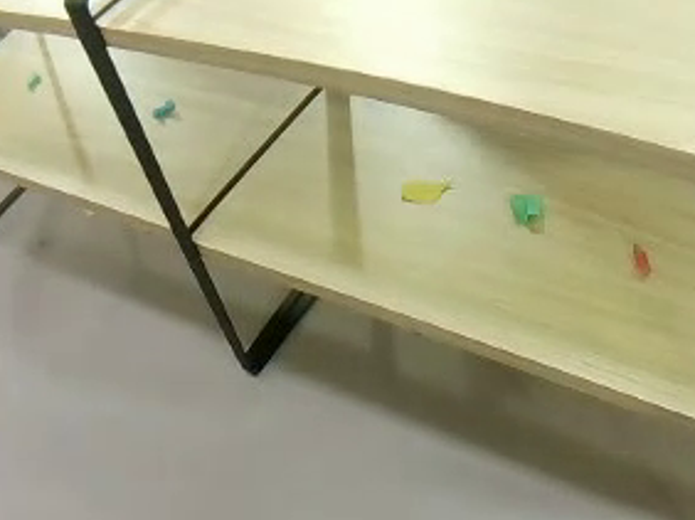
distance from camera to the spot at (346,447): 26 inches
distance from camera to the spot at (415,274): 22 inches
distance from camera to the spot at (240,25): 18 inches
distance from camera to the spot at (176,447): 27 inches
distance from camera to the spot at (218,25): 18 inches
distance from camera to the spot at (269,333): 30 inches
